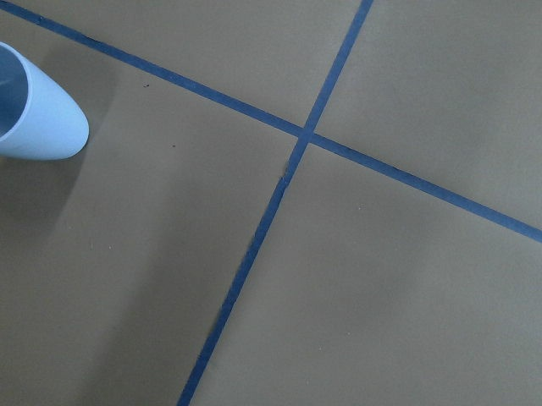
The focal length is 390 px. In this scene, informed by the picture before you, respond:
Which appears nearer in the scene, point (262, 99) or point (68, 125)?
point (68, 125)

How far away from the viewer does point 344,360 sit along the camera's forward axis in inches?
13.70

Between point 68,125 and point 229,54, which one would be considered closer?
point 68,125

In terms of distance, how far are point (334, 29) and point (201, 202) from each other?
0.207 meters

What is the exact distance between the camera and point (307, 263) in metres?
0.356

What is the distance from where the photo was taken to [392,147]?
14.22 inches

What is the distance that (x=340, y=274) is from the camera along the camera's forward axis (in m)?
0.354

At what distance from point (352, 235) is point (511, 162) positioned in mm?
160

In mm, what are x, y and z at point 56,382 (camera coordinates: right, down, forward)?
(-197, 166, 356)

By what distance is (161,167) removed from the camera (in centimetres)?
36.8

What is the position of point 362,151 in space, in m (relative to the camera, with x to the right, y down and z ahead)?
(0.083, -0.046, 0.362)

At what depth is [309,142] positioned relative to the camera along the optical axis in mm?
364

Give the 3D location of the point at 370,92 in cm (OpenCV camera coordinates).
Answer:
(9.2, -10.2, 36.6)

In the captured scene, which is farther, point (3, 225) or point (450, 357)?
point (3, 225)

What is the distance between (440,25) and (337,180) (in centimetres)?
17.7

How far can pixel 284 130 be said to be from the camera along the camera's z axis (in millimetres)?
366

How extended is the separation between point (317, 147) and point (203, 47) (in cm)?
14.6

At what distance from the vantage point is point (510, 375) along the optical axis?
342 mm

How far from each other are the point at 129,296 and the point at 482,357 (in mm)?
320

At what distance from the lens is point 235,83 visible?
1.219 feet

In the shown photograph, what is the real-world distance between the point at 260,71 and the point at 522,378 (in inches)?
14.30
